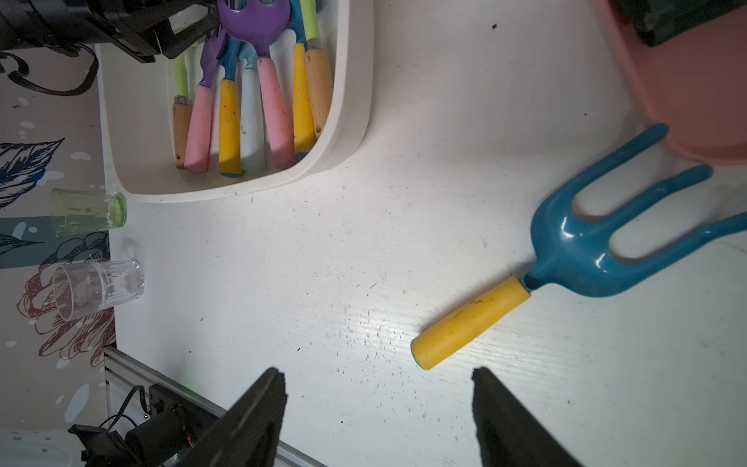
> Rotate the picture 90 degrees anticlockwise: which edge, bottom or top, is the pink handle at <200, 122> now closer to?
bottom
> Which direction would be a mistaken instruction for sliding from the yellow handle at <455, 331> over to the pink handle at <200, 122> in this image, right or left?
right
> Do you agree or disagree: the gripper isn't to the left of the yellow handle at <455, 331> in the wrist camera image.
disagree
